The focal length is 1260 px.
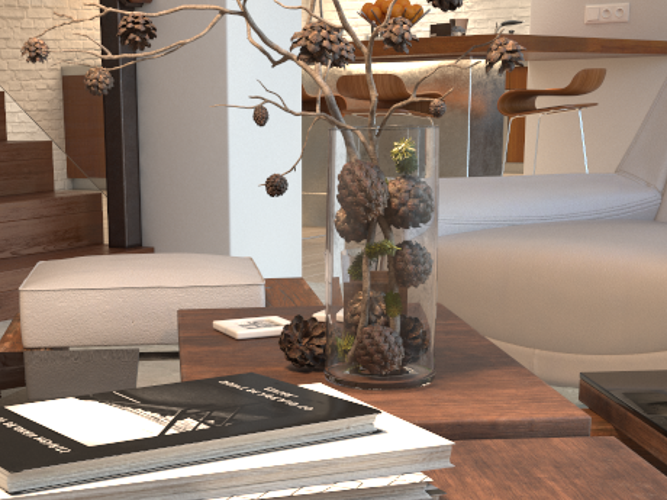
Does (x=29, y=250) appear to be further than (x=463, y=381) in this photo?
Yes

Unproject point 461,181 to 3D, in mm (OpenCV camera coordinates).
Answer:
(268, -139, 2779)

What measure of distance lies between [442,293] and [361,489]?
5.17ft

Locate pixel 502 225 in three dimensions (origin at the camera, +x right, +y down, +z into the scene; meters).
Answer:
(0.35, -0.05, 2.71)

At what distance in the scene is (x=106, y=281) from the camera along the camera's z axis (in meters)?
2.05

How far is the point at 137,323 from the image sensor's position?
2.04 metres

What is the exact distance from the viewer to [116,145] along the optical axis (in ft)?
14.9

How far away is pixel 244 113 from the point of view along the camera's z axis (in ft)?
14.6

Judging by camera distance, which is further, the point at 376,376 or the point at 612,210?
the point at 612,210

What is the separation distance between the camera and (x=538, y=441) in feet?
3.85

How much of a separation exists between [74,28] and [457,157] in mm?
2269

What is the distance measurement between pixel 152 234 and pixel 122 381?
9.64ft

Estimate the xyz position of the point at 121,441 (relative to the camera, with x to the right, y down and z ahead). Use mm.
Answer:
(-152, 136, 890)

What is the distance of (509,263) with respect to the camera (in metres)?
2.35

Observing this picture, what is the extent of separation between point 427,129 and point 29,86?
12.2 feet

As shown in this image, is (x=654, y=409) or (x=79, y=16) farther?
(x=79, y=16)

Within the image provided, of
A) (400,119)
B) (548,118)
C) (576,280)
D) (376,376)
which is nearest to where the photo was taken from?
(376,376)

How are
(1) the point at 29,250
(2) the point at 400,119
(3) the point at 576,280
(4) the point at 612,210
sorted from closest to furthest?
(3) the point at 576,280 < (4) the point at 612,210 < (1) the point at 29,250 < (2) the point at 400,119

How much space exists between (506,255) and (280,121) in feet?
7.84

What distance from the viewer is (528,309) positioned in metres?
2.32

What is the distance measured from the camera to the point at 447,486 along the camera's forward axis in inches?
40.8

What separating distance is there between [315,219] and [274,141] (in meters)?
2.15

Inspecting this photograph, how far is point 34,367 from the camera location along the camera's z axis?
1.82m
